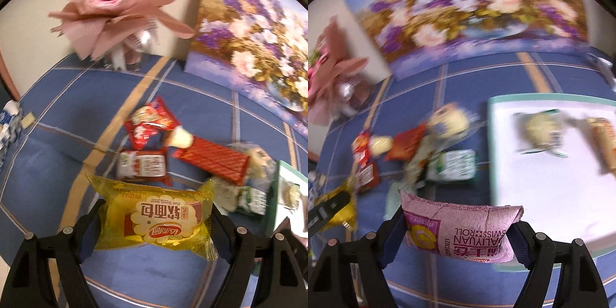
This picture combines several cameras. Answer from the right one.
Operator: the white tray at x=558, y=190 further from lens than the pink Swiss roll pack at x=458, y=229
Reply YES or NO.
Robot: YES
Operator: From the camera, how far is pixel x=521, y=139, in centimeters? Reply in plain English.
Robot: The z-distance from the camera to pixel x=521, y=139 is 19.6 centimeters.
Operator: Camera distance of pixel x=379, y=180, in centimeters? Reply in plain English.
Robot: From where the picture was taken, pixel x=379, y=180 is about 24.1 centimeters away.
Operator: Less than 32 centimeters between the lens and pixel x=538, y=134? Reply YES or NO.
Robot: YES
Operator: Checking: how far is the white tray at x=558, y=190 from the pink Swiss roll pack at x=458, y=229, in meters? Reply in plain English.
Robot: The straight-line distance between the white tray at x=558, y=190 and the pink Swiss roll pack at x=458, y=229 is 0.146 meters.
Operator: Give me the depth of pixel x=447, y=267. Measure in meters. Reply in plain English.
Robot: The range from the camera to pixel x=447, y=267 is 0.153 meters.
